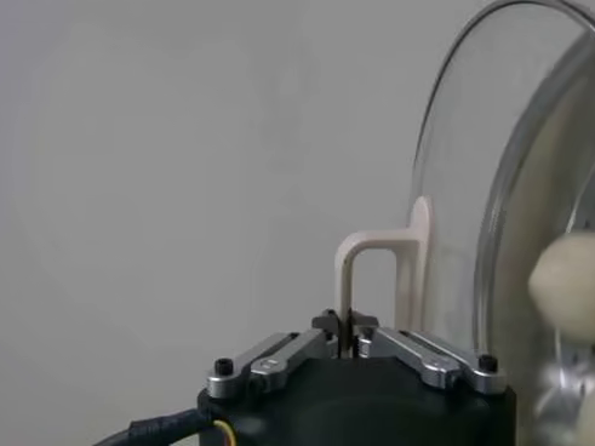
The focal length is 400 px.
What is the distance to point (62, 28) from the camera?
57.8 centimetres

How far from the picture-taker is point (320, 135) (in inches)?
22.00

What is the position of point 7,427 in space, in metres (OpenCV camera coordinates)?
(-0.456, 0.322, 0.647)

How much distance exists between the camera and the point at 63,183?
23.52 inches

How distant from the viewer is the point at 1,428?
0.65 meters

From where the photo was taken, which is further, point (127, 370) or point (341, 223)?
point (127, 370)

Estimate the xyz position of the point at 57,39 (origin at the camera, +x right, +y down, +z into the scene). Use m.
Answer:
(-0.336, -0.257, 0.581)

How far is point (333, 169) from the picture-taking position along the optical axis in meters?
0.56

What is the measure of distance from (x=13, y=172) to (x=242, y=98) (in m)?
0.35

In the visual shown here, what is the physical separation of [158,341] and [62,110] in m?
0.36

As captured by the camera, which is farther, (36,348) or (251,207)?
(36,348)

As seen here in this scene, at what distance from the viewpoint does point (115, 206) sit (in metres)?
0.59

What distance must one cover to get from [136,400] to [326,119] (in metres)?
0.51

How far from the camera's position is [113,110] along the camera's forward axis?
0.58m

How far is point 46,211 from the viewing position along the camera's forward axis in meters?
0.60

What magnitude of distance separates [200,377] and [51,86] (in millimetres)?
474

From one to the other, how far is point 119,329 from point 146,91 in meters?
0.35

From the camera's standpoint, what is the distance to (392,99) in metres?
0.54

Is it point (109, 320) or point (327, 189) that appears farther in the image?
point (109, 320)

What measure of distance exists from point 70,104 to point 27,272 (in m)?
0.26

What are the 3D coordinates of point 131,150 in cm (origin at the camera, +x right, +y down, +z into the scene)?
(-23.7, -10.3, 58.6)
